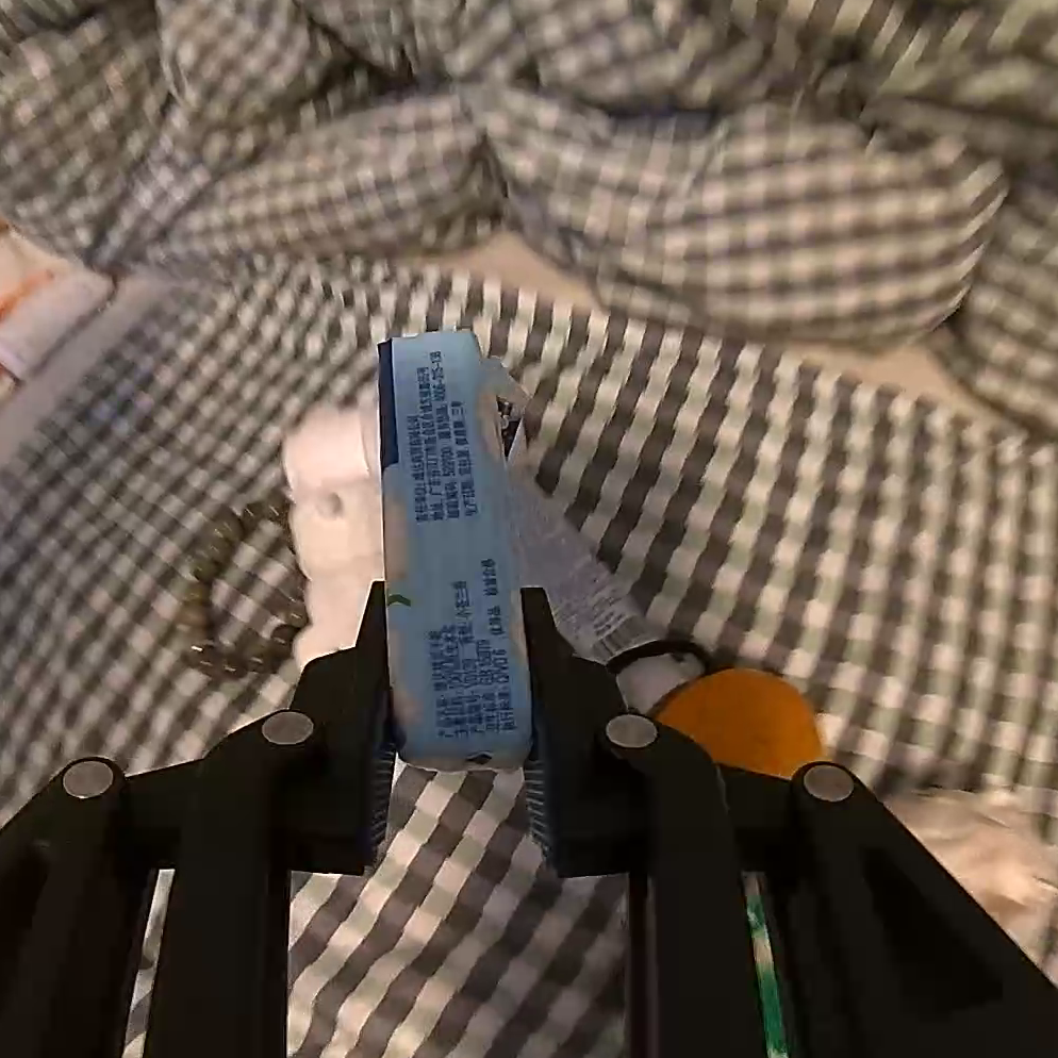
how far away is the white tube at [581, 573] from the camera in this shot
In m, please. 0.236
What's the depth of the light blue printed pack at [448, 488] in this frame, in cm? 10.2
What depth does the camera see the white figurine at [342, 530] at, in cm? 23.4
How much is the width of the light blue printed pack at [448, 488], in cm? 2.0
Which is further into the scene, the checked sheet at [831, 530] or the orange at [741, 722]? checked sheet
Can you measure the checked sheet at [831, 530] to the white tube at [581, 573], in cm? 10.2
